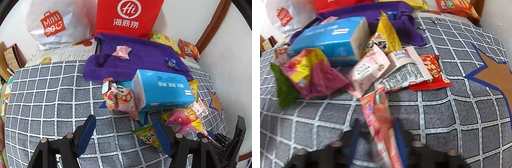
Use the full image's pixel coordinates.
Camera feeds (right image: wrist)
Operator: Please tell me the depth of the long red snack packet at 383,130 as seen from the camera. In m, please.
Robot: Its depth is about 0.104 meters.
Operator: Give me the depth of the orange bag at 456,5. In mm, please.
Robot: About 282 millimeters from the camera.
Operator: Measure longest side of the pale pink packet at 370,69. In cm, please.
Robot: Maybe 5.9 centimeters.
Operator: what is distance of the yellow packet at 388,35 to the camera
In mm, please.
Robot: Roughly 162 millimeters.
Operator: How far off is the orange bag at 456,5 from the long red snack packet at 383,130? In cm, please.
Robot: Close to 49.8 centimeters.
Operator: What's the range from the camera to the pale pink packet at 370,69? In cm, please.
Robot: Roughly 14.7 centimeters.
